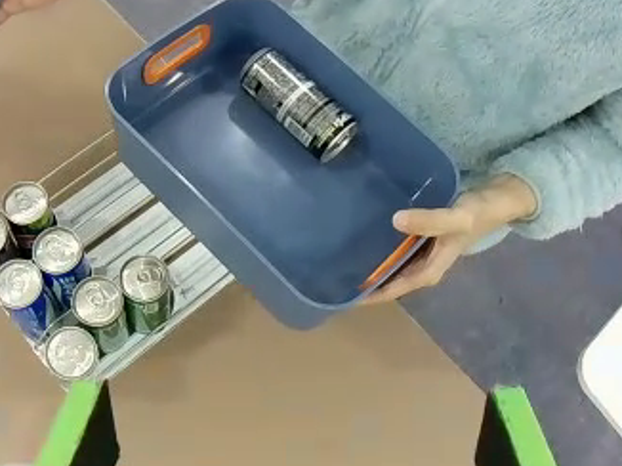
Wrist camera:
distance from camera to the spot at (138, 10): 204.7 centimetres
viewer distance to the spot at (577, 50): 58.8 centimetres
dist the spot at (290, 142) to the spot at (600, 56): 30.6 centimetres
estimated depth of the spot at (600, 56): 57.9 centimetres
